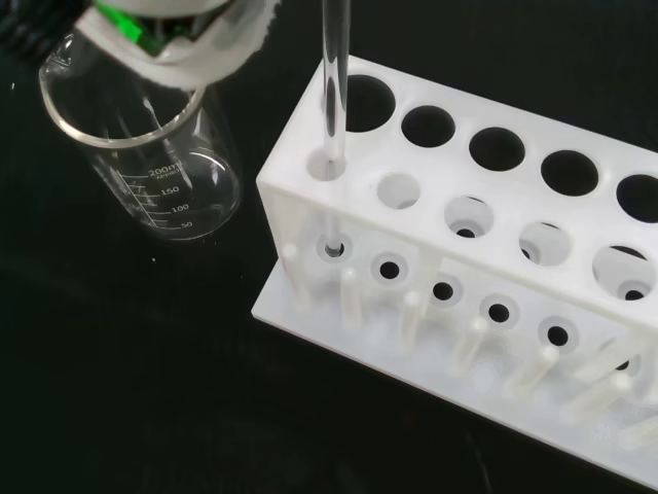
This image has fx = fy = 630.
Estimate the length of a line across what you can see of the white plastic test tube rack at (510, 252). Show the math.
True size: about 13.0 cm
Edge pixels: (432, 392), (548, 119)
Apparent size = sqrt((548 - 432)^2 + (392 - 119)^2) = 297 px
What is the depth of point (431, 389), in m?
0.29
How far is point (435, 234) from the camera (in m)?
0.23
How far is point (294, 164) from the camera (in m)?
0.25
